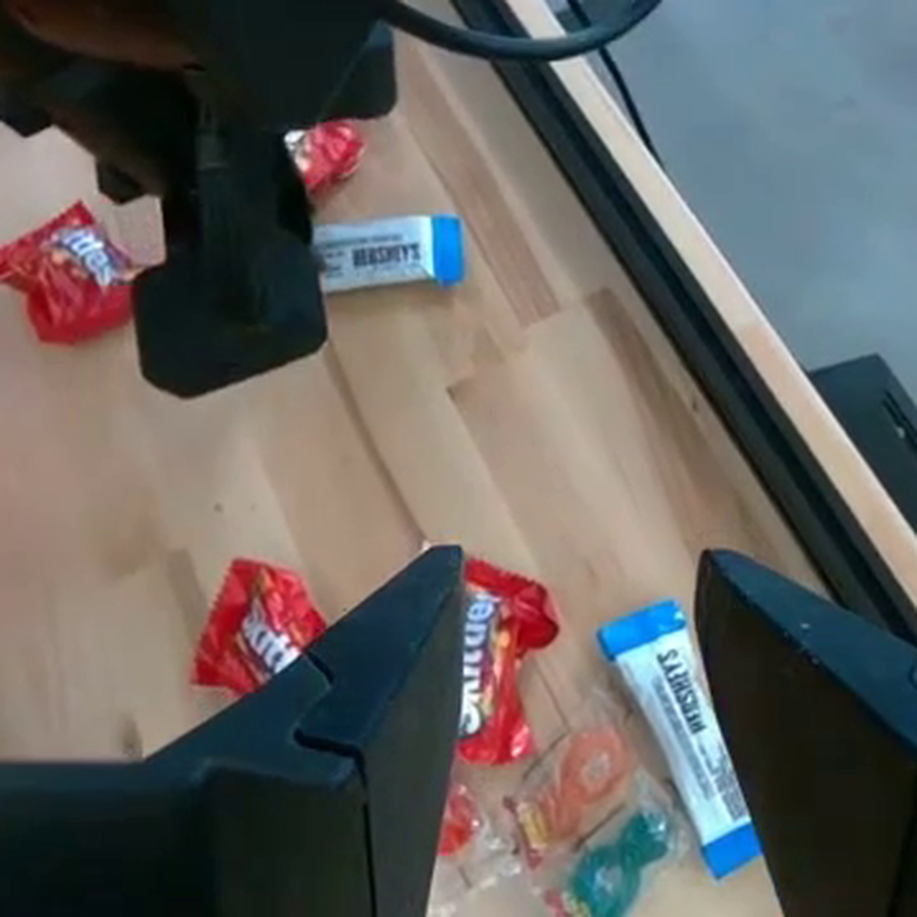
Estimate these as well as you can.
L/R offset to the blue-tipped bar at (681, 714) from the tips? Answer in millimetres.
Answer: 46 mm to the right.
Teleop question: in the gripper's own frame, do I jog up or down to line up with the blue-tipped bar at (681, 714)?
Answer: Down.
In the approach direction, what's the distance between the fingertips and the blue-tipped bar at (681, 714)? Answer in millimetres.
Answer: Approximately 153 mm.
